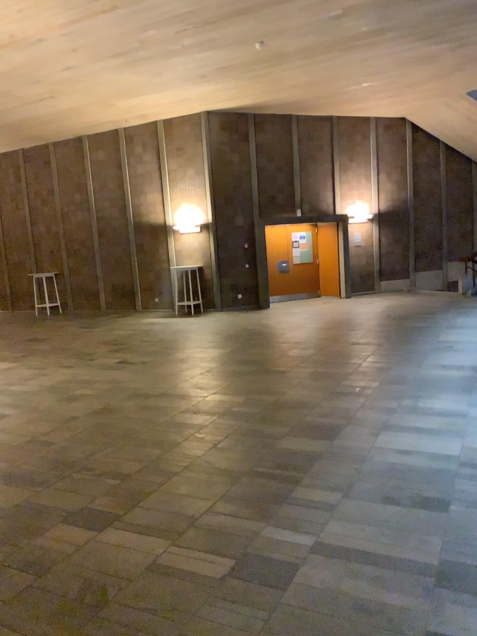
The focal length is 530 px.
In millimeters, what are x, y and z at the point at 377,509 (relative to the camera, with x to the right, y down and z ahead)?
(794, 1124, 2984)

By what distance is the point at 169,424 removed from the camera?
15.4 ft

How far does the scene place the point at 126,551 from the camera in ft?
9.00

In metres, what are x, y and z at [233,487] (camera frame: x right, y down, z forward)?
(-0.03, 1.14, 3.40)

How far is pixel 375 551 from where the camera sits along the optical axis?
2592 millimetres

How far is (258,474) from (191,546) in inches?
35.7

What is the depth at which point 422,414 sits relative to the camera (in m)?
4.48

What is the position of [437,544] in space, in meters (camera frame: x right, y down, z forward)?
(0.99, 1.16, 2.61)

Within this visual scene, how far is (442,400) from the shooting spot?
483cm

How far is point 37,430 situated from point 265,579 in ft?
10.00

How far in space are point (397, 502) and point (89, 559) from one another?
5.68ft

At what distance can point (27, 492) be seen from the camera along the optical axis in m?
3.50

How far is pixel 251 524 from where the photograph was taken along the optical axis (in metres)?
2.93

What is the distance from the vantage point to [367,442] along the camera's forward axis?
3.98 m

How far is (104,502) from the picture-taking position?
330 centimetres
